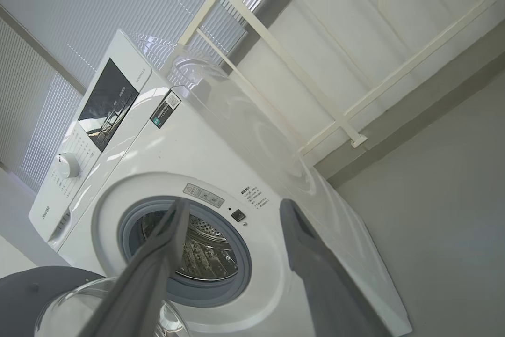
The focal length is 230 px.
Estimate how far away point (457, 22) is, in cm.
82.6
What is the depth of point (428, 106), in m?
0.892
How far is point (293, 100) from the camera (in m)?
1.093
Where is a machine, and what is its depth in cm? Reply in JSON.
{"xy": [208, 154], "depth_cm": 37.7}
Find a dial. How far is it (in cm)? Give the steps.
Location: (65, 164)
Endpoints: (66, 152), (70, 177)
Size in pixels = √((70 - 66)² + (177 - 152)²) = 25 px
Real size ≈ 5.1 cm
Distance from the camera = focal length × real size / size in pixels = 230 × 5.1 / 25 = 46.9 cm
